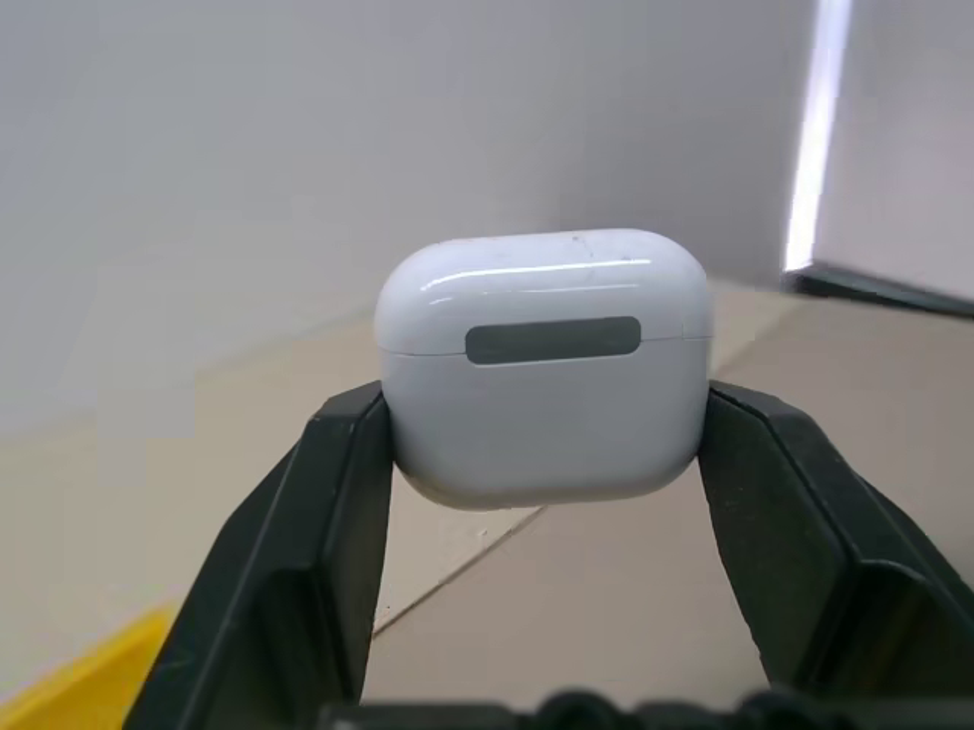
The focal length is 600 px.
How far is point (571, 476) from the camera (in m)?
0.091
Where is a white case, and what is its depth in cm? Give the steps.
Pixel: (545, 356)
Opposite edges: (382, 381), (708, 355)
Apparent size = √((708 − 382)² + (381 − 355)²) = 327 px
Real size ≈ 4.7 cm
Depth = focal length × real size / apparent size = 600 × 4.7 / 327 = 8.6 cm
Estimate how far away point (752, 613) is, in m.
0.076
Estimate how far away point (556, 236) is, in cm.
8.9
